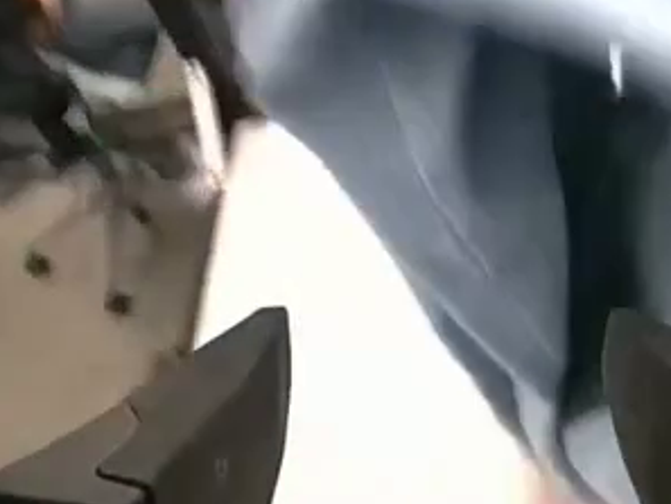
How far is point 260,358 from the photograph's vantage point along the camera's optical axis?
0.087m

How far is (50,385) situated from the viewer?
205.8cm

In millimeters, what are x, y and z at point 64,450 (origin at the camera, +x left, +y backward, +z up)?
(24, -66, -17)

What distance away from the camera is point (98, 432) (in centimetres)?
6.9

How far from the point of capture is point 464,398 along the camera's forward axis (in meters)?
0.646

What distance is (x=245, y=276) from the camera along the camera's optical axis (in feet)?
2.711

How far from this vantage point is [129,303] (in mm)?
2149

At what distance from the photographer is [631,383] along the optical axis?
9.4 cm

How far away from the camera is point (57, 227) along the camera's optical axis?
246.6 cm

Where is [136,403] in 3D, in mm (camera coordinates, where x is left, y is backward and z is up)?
(20, -75, -15)

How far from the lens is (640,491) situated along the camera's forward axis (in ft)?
0.303
